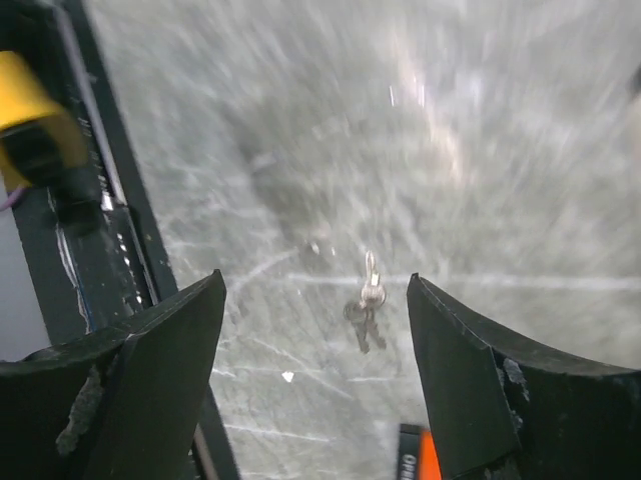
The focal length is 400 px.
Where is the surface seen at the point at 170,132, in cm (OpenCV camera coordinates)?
(-14.4, -9.7, 36.0)

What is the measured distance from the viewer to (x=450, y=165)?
288mm

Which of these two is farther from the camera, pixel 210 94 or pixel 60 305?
pixel 60 305

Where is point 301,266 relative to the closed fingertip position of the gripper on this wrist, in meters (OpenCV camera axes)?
(-0.015, 0.005, 0.169)

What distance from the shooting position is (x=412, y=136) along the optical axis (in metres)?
0.297

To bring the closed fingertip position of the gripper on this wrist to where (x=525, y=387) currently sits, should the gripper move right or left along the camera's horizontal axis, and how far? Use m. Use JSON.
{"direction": "right", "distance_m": 0.036}

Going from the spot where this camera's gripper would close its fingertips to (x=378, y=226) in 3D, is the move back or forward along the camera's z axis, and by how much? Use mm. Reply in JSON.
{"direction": "forward", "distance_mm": 153}

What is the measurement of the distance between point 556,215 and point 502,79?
0.104 metres

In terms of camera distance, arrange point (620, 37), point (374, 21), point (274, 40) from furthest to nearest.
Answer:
point (274, 40), point (374, 21), point (620, 37)

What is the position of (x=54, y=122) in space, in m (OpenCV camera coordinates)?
(-0.108, -0.046, 0.154)

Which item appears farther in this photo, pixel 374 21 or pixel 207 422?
pixel 207 422

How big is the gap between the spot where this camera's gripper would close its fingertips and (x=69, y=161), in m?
0.118

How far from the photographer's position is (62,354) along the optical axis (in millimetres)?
77

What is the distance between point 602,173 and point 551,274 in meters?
0.075

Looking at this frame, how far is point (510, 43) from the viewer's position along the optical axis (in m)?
0.279

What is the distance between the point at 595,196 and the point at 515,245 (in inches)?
2.35

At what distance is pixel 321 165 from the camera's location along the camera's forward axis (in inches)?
12.47

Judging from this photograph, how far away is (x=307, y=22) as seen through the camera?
12.78 inches

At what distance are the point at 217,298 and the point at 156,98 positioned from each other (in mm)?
294

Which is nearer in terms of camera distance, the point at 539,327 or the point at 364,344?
the point at 539,327

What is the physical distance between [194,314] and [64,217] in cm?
35.0

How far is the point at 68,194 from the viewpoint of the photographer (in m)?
0.388

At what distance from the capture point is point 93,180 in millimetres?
383

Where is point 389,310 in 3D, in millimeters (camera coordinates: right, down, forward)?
(46, 55, 297)

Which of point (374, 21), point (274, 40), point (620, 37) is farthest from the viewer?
point (274, 40)

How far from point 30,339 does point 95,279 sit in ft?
0.337

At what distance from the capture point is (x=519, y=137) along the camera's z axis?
27.5cm
